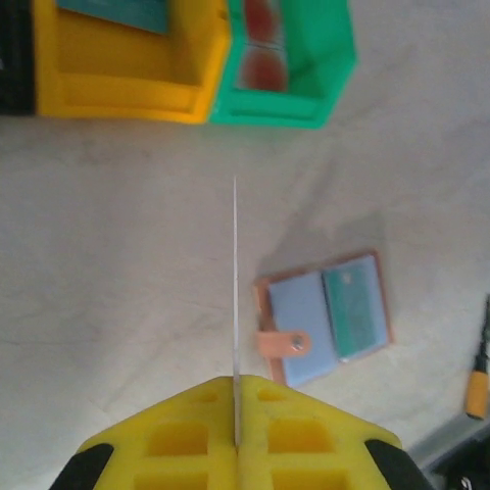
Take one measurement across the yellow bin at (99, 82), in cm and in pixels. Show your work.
Real span ≈ 12.1 cm
Opposite edges: (36, 61), (225, 61)
Span in the image = 225 - 36 = 189 px
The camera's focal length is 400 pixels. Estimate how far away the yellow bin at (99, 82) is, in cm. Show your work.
Distance from the camera = focal length × real span / span in the image = 400 × 12.1 / 189 = 25.6 cm
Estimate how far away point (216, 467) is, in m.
0.057
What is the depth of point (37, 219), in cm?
27.7
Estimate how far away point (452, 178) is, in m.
0.518
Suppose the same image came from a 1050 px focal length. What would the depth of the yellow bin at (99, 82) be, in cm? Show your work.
Distance from the camera = focal length × real span / span in the image = 1050 × 12.1 / 189 = 67.2 cm
